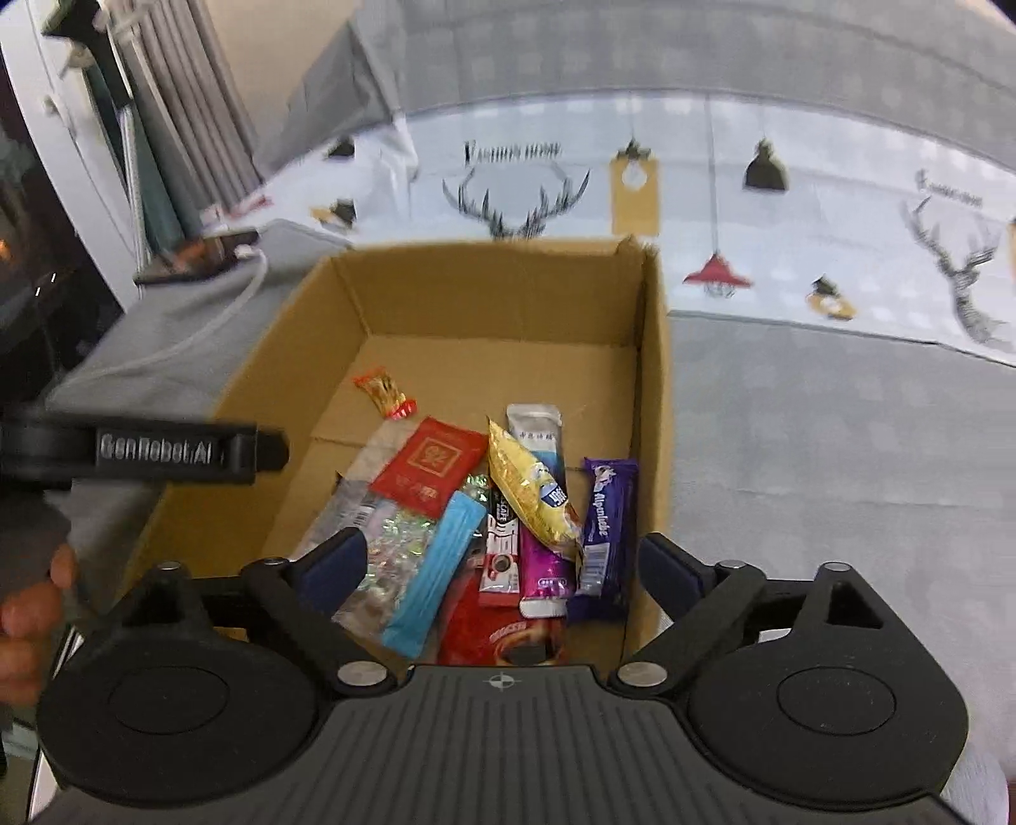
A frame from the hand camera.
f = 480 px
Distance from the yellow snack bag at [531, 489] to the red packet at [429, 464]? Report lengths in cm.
I get 7.6 cm.
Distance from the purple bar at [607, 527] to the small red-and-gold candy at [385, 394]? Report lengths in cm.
I get 21.9 cm.
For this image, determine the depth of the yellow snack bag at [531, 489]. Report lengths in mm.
281 mm.
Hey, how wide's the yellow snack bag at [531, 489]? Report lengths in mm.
Maybe 32 mm.
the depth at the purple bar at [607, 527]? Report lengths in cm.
26.9 cm from the camera.
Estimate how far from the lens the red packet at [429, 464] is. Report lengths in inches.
It's about 12.5 in away.
